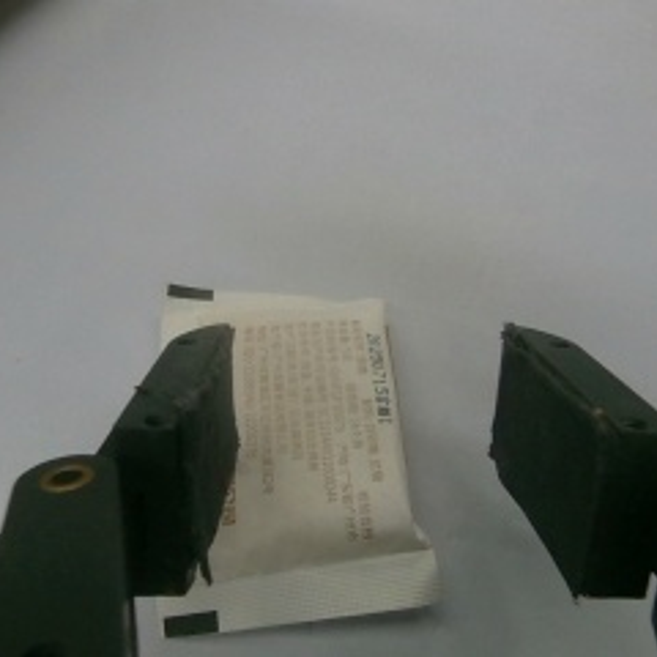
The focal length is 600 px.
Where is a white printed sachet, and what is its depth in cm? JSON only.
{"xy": [321, 554], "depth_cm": 10.5}
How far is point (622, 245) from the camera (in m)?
0.15
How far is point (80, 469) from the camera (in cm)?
6.6
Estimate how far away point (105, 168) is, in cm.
16.6
